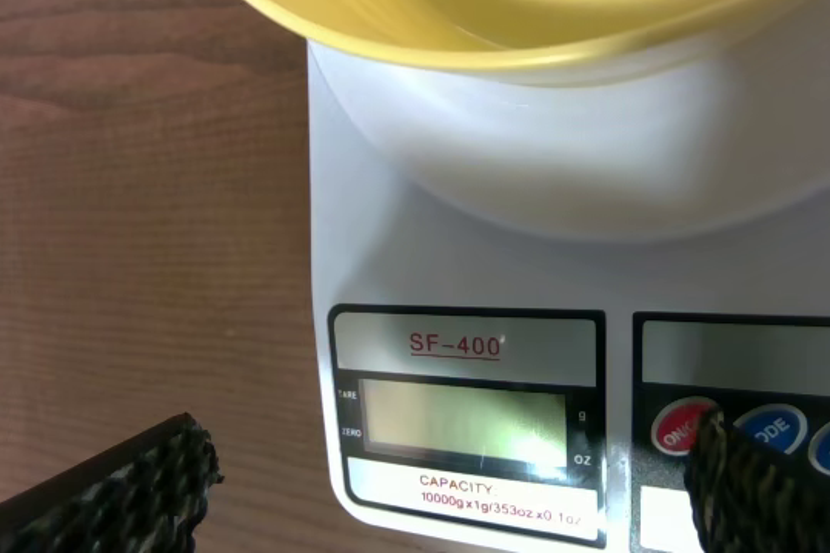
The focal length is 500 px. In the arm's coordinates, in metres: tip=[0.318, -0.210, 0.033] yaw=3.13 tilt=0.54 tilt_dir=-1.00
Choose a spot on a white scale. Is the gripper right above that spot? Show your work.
White scale: pixel (502, 331)
Spot straight below the gripper: (481, 418)
Offset right in the image ≈ 0.006 m
Offset up in the image ≈ 0.021 m
Image right, in the arm's axes = (cos(yaw), sin(yaw)) = (cos(3.13), sin(3.13)) = (-1.000, 0.012)
Image up, in the arm's axes = (-sin(yaw), cos(yaw)) = (-0.012, -1.000)
Move = offset right · image right + offset up · image up = 0.006 · (-1.000, 0.012) + 0.021 · (-0.012, -1.000) = (-0.006, -0.021) m
Goal = tip + move = (0.318, -0.210) + (-0.006, -0.021) = (0.312, -0.231) m
Distance to move = √((-0.006)² + (-0.021)²) = 0.022 m
Lined up (within 0.02 m)? 0.022 ≥ 0.02, so no
